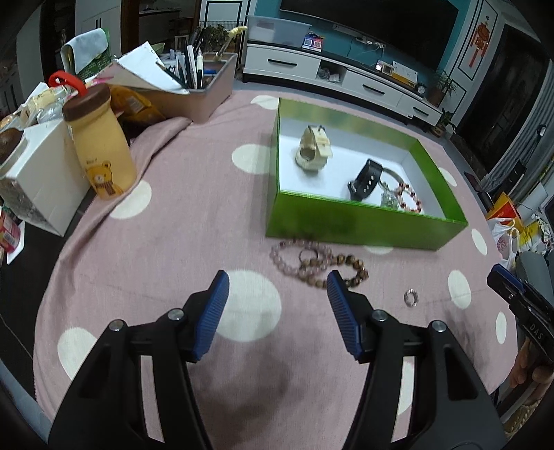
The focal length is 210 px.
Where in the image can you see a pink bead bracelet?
(287, 256)

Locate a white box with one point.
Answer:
(45,172)

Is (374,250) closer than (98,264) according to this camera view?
No

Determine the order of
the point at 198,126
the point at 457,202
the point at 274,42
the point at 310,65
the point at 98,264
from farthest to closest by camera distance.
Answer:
1. the point at 310,65
2. the point at 274,42
3. the point at 198,126
4. the point at 457,202
5. the point at 98,264

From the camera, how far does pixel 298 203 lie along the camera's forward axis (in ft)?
0.596

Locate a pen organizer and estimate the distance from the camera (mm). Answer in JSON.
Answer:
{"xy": [204, 90], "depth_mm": 287}

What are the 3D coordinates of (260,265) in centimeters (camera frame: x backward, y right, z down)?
(-21.1, -1.7, 4.6)

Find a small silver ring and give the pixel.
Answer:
(411, 297)

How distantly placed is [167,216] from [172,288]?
8.5cm

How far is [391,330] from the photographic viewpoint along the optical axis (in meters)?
0.063

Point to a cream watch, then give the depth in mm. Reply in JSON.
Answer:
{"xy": [313, 149], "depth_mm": 273}

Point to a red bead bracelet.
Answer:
(410, 197)

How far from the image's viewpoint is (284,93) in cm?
45.8

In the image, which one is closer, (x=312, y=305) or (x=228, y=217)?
(x=312, y=305)

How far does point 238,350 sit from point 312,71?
6.144 ft

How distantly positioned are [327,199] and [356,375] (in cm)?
17.5

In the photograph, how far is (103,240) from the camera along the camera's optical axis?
7.23 inches

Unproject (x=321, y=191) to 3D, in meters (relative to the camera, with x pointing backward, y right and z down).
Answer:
(-0.285, 0.061, -0.039)

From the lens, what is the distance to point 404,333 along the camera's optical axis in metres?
0.062

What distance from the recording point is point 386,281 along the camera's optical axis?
0.223 m

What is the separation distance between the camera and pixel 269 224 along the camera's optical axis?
0.210 m

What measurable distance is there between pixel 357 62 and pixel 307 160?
193.2 cm

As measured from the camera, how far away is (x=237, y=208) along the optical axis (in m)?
0.245
